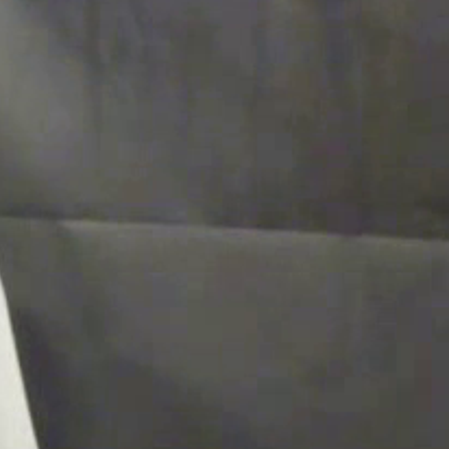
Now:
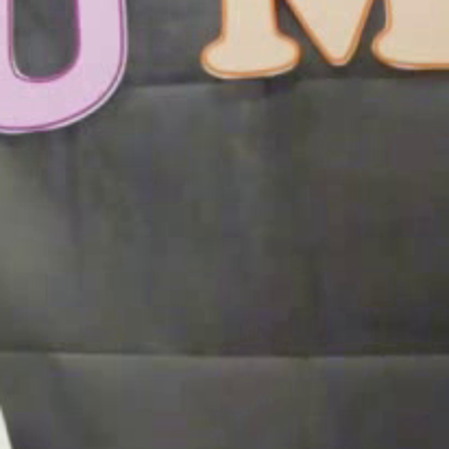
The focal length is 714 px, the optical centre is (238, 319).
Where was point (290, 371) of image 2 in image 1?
[331, 255]
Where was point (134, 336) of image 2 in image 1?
[154, 209]
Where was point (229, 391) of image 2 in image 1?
[260, 274]
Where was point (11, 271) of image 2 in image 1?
[19, 134]
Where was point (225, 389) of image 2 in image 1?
[255, 272]
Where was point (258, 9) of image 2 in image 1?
out of view
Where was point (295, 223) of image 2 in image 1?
[346, 88]
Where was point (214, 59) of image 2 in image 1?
out of view
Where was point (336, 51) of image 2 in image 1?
out of view
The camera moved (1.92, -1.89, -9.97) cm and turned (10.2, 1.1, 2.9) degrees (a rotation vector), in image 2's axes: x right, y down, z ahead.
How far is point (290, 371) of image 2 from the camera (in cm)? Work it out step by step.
In image 1: (331, 255)
Lens distortion: too large to triangulate
Depth ≈ 82.0 cm
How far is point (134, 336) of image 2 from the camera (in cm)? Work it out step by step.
In image 1: (154, 209)
Lens distortion: too large to triangulate
Depth ≈ 86.5 cm
